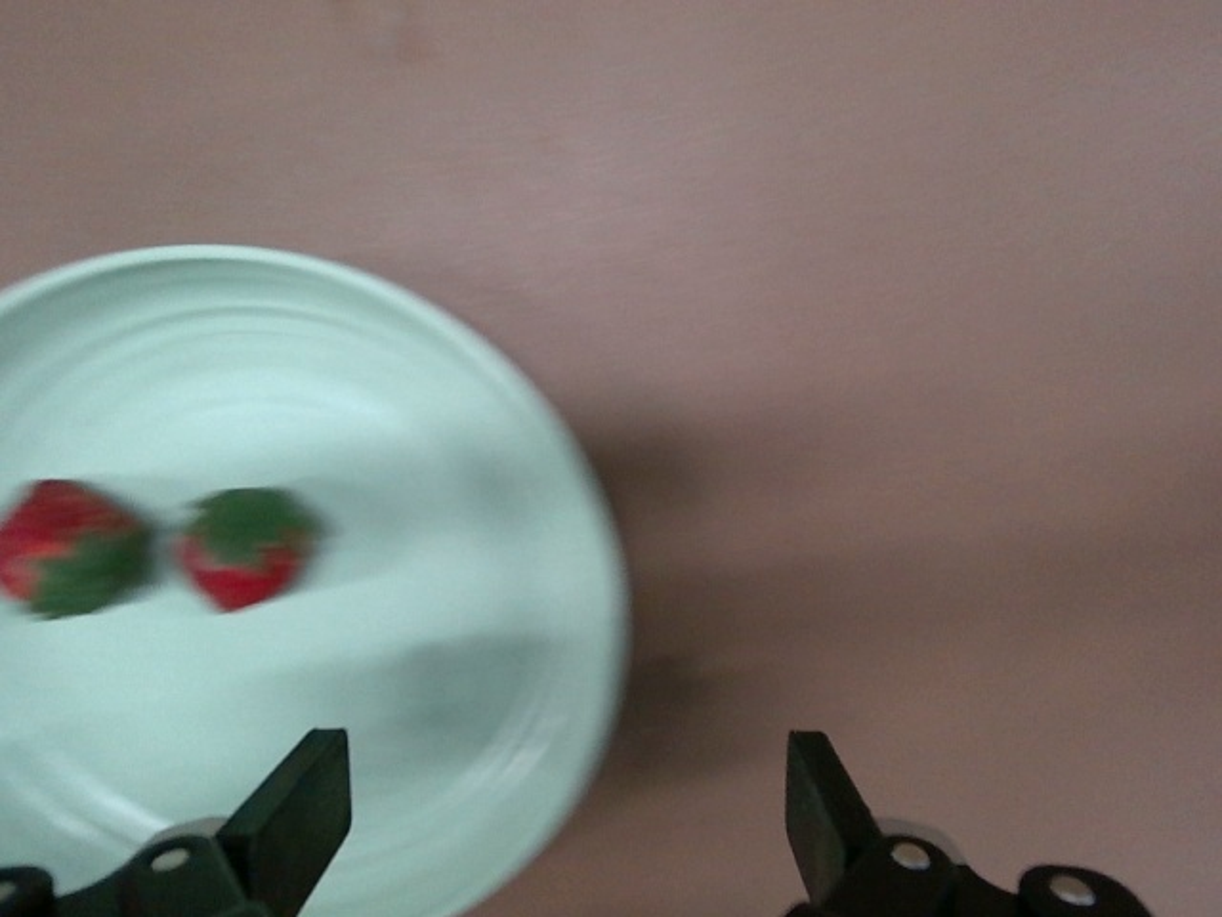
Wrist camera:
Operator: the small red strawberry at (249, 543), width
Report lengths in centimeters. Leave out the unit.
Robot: 3.3
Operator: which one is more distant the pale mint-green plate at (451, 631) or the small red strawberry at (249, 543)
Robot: pale mint-green plate
